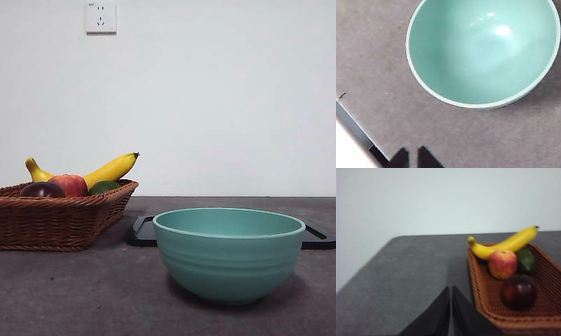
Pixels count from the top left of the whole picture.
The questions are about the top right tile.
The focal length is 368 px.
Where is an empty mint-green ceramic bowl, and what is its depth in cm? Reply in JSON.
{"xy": [485, 37], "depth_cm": 34.4}
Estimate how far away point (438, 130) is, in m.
0.332
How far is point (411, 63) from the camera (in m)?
0.307
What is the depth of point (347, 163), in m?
0.350
